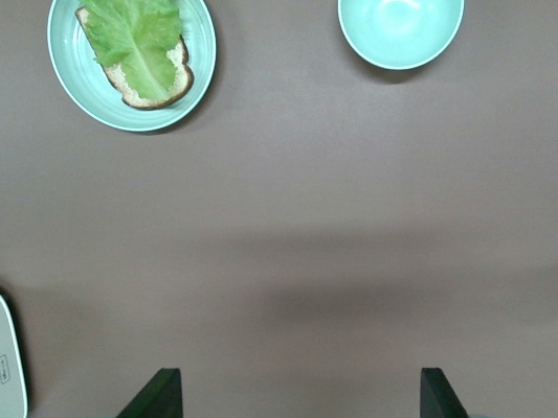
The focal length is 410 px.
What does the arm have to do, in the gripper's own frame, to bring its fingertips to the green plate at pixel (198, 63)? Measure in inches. Left by 5.8 inches; up by 9.0 inches; forward by 13.7 inches.
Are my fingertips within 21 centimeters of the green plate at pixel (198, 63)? Nope.
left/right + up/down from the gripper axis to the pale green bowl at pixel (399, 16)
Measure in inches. Right by 3.7 inches; up by 11.0 inches.
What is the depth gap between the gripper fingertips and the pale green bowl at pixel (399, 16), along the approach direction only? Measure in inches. ~13.2 inches.
